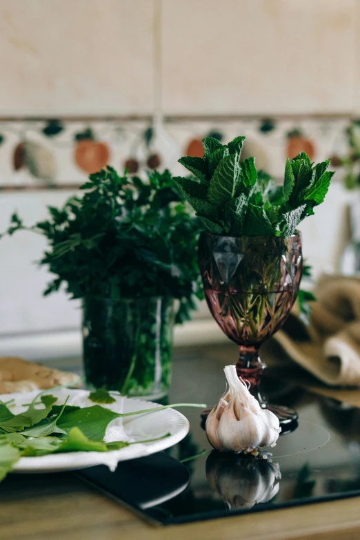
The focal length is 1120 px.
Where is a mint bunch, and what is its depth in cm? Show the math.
Location: (251, 192)
Edge pixels: (175, 182), (323, 198)
Size in the image = √((323 − 175)² + (198 − 182)²) = 149 px
True size ≈ 12.4 cm
Depth = focal length × true size / size in the image = 1120 × 12.4 / 149 = 93.2 cm
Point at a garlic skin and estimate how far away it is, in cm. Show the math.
Location: (241, 420)
Edge pixels: (224, 368), (255, 452)
Size in the image = √((255 − 224)² + (452 − 368)²) = 90 px
True size ≈ 7.2 cm
Depth = focal length × true size / size in the image = 1120 × 7.2 / 90 = 89.6 cm
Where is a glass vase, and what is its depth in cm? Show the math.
Location: (251, 296)
Edge pixels: (244, 236), (280, 423)
Size in the image = √((280 − 244)² + (423 − 236)²) = 190 px
True size ≈ 16.3 cm
Depth = focal length × true size / size in the image = 1120 × 16.3 / 190 = 96.1 cm
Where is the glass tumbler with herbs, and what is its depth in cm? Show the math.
Location: (125, 274)
Edge pixels: (110, 167), (139, 394)
Size in the image = √((139 − 110)² + (394 − 167)²) = 229 px
True size ≈ 21.6 cm
Depth = focal length × true size / size in the image = 1120 × 21.6 / 229 = 105.6 cm
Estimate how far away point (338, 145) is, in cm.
151.7
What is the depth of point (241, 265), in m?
0.946
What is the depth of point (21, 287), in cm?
133.6
